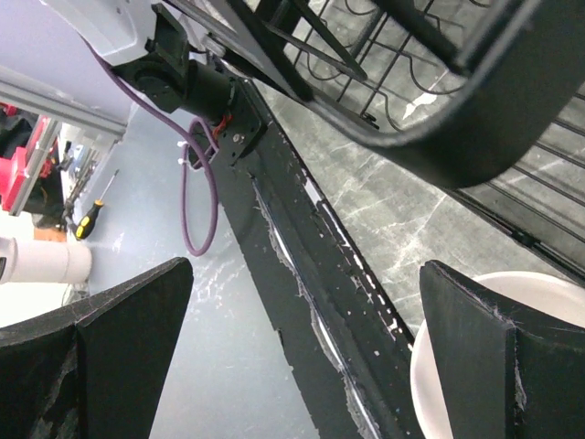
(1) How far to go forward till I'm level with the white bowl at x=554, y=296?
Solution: 1.1 cm
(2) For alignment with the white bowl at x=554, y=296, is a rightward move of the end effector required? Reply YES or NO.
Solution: YES
